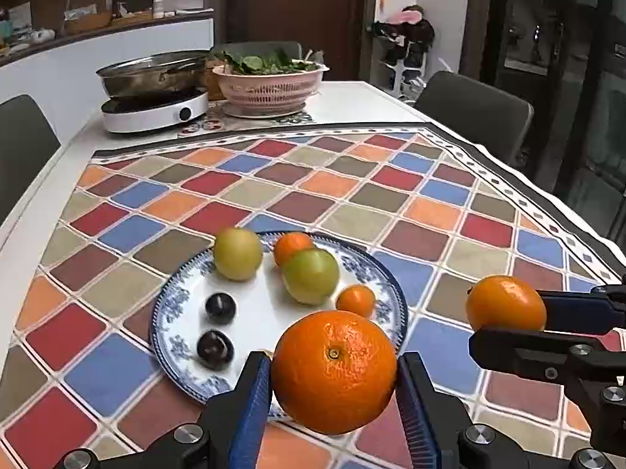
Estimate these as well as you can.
Would the robot find the green fruit near [311, 272] narrow enough for its fingers, which open to 3 inches? (yes/no)
yes

From the green fruit near [311, 272] to the blue-and-white patterned china plate near [266, 309]: what is the 3D move in camera-relative left/right, up/down and forward/back? Use inches. Positive means right and up and forward.
-1.6, -1.3, +0.6

